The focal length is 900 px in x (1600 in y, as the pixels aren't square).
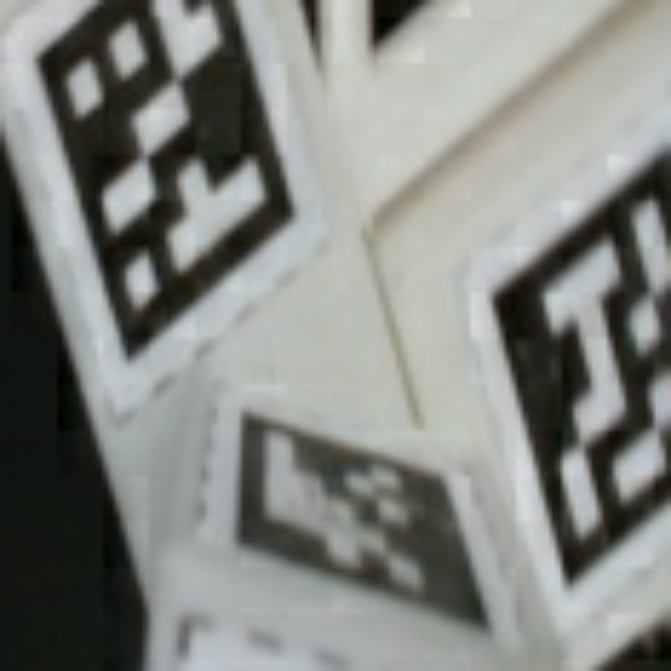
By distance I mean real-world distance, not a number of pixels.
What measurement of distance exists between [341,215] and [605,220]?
0.03m

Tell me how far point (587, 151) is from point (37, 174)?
2.30 inches

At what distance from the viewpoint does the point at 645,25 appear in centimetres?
10.3

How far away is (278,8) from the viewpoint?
0.302ft

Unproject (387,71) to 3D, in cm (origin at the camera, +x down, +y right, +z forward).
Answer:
(-1.7, 0.6, 10.3)

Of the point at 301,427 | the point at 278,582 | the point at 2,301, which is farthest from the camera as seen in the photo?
the point at 2,301

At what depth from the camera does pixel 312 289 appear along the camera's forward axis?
9.6cm

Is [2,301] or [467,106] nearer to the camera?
[467,106]

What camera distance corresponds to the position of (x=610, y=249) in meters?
0.10

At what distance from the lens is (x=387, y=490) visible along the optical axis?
0.09 m

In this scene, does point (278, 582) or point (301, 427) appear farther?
point (301, 427)

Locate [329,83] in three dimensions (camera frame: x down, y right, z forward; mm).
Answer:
(-16, -1, 101)

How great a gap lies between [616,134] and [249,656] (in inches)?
2.18

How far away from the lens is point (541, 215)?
0.327ft

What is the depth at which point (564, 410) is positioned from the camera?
0.10 m

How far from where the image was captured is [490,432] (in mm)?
102

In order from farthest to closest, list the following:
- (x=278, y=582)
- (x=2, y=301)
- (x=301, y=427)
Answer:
(x=2, y=301), (x=301, y=427), (x=278, y=582)

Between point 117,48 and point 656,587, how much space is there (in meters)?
0.07

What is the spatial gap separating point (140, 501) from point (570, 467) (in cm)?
4.7

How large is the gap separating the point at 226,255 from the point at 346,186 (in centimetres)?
1.3

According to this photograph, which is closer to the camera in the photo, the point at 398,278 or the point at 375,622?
the point at 375,622

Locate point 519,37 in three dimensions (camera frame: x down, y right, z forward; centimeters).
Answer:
(-1.9, 2.1, 10.4)

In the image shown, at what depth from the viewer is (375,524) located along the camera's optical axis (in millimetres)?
79
